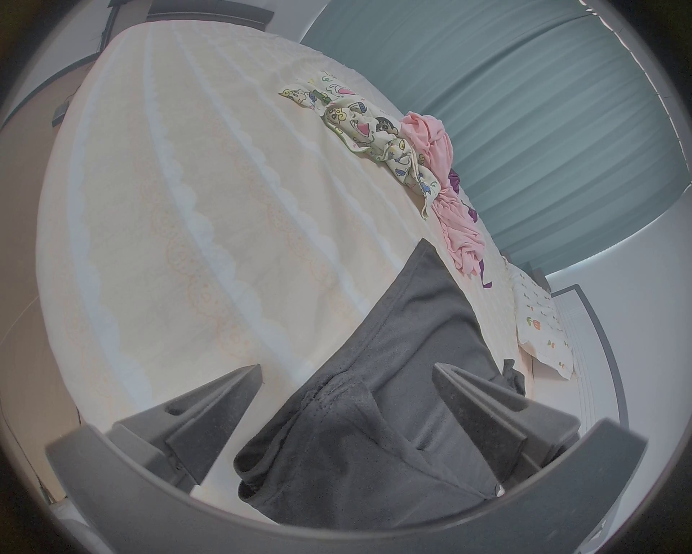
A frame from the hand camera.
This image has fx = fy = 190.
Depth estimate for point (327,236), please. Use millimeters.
163 mm
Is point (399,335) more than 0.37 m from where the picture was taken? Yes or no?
No
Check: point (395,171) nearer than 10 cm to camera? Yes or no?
No
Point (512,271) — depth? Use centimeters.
87.8 cm
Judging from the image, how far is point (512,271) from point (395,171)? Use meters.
1.074 m
